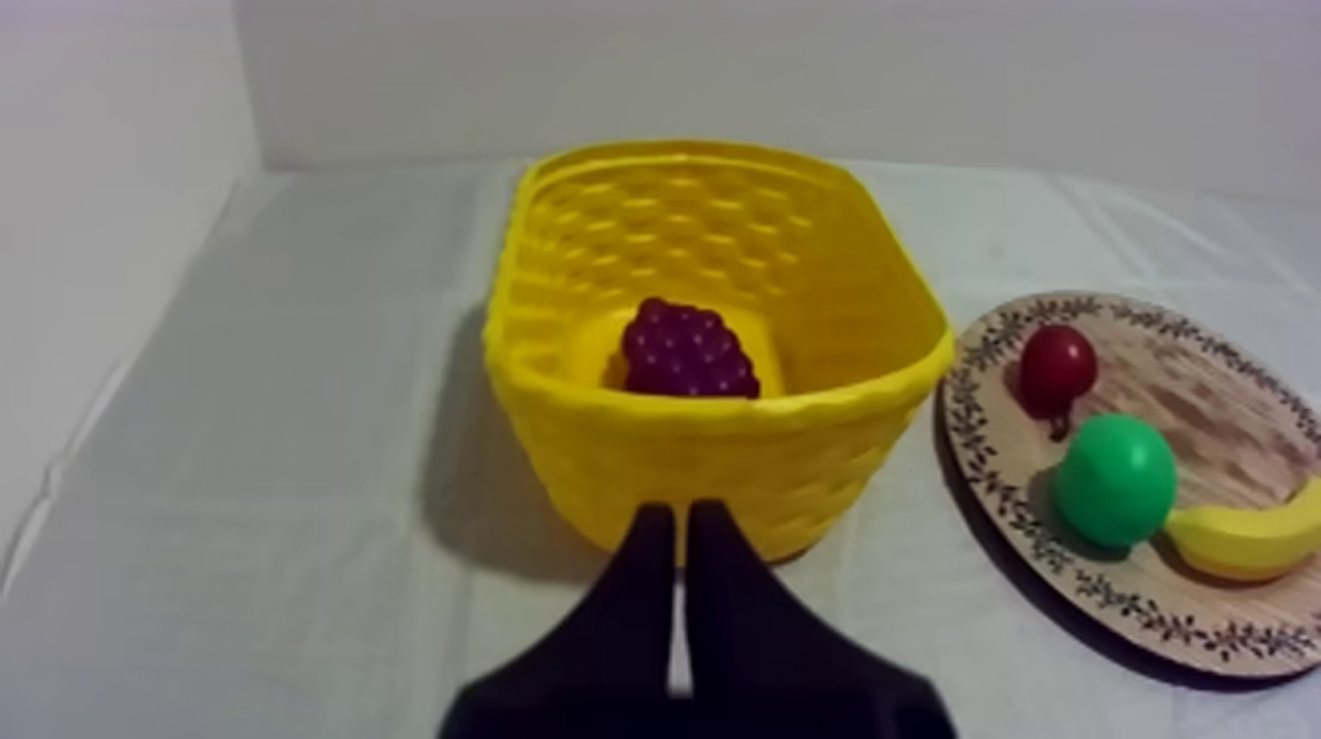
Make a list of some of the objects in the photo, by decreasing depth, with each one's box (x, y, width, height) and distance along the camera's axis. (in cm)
1. round wooden plate: [942, 293, 379, 385]; 40.8 cm
2. yellow plastic basket: [484, 142, 469, 418]; 40.6 cm
3. red toy radish: [1018, 324, 81, 116]; 40.2 cm
4. purple toy grapes: [621, 297, 140, 102]; 38.3 cm
5. green ball: [1054, 415, 123, 131]; 31.7 cm
6. yellow toy banana: [1164, 478, 157, 104]; 30.5 cm

